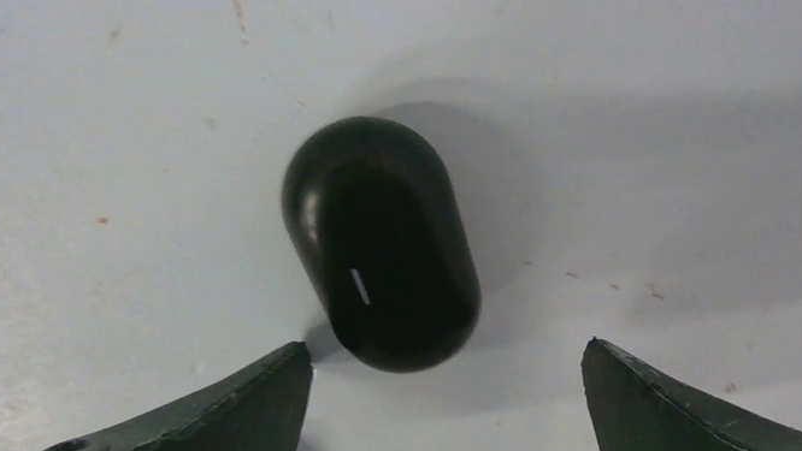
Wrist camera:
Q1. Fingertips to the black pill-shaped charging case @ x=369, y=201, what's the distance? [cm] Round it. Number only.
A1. 6

